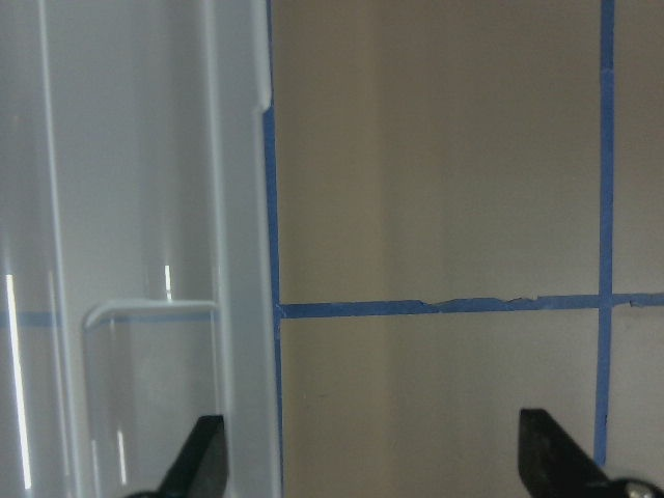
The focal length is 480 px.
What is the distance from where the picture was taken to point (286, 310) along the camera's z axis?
32.9 cm

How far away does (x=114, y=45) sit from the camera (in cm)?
30.6

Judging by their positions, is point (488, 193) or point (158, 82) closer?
point (158, 82)

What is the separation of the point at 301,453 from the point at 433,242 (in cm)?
17.4

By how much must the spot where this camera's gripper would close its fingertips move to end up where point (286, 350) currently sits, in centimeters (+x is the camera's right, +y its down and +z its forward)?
(-4.4, 1.2, 17.1)

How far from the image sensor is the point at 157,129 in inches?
12.29

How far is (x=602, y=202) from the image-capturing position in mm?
343

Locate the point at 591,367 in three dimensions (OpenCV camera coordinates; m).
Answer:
(0.189, 0.087, 0.352)

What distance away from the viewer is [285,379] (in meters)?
0.333

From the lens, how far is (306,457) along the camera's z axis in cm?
33.9

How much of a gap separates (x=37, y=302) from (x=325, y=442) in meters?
0.214

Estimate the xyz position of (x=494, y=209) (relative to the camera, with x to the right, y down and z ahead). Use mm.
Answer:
(112, -28, 336)

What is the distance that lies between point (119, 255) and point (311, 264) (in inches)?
4.96

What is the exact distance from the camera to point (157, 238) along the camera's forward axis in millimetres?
318

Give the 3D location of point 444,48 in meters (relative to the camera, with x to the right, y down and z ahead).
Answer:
(0.074, -0.135, 0.324)

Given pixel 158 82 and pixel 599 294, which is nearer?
pixel 158 82

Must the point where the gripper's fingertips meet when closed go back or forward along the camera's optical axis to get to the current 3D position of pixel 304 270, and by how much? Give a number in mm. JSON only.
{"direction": "forward", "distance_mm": 168}

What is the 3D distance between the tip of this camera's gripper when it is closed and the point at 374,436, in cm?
19.7

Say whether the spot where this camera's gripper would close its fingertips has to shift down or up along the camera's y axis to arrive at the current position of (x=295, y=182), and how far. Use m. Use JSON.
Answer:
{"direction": "up", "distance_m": 0.102}

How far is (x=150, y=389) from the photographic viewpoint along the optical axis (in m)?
0.325

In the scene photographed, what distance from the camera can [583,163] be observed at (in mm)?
339

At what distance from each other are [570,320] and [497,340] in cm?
5.6

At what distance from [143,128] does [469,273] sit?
0.239 m

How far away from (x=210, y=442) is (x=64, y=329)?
238 mm

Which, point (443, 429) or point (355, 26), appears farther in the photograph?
point (443, 429)
